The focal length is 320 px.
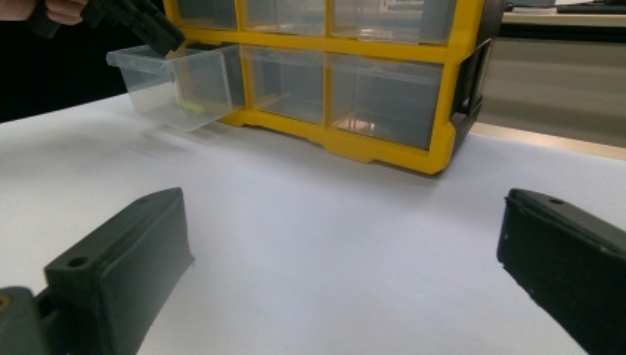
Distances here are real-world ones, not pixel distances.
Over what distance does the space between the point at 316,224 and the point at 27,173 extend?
31.4 cm

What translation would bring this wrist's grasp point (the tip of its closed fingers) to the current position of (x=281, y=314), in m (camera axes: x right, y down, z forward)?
(-0.027, 0.073, 0.073)

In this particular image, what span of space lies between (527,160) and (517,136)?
0.248ft

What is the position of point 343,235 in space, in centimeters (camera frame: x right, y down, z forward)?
(2.3, 4.4, 24.3)

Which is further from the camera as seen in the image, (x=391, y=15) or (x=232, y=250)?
(x=391, y=15)

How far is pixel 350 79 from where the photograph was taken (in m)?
0.33

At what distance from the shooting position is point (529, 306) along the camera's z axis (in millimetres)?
185

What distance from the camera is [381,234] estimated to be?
0.24 metres

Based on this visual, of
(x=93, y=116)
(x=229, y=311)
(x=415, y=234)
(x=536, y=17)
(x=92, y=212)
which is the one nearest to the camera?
(x=229, y=311)

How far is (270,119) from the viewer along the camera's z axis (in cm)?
39.4

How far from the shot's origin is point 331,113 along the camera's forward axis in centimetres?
35.3

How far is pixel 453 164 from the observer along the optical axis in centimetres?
33.4

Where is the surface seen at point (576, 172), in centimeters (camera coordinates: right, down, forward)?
(26.2, -0.5, 31.6)

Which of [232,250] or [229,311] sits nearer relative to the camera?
[229,311]

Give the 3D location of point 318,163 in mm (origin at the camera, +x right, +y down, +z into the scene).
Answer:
(6, -14, 343)

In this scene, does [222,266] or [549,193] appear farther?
[549,193]

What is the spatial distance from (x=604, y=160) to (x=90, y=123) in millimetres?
635

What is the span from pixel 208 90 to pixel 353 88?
0.17m

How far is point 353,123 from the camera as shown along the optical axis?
344 millimetres

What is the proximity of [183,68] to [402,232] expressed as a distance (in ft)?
0.90

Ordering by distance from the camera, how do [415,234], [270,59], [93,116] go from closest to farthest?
[415,234]
[270,59]
[93,116]

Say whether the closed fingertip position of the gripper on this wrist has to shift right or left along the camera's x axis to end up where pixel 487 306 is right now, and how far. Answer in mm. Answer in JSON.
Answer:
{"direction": "right", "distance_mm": 93}

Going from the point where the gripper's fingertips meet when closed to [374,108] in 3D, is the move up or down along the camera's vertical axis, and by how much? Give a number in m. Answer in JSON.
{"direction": "up", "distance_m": 0.076}

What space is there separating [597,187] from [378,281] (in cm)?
24.4

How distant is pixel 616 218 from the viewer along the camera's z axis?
253 millimetres

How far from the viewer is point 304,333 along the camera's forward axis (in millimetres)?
174

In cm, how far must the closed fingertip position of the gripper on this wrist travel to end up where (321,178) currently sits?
20.3
